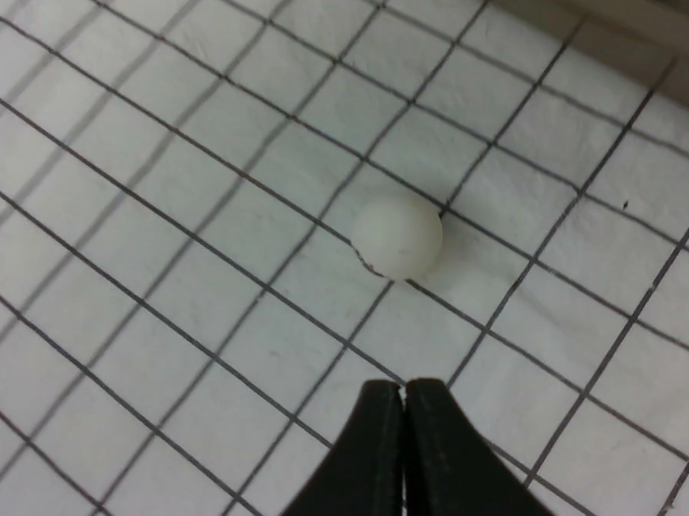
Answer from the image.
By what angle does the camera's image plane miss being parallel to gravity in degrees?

65 deg

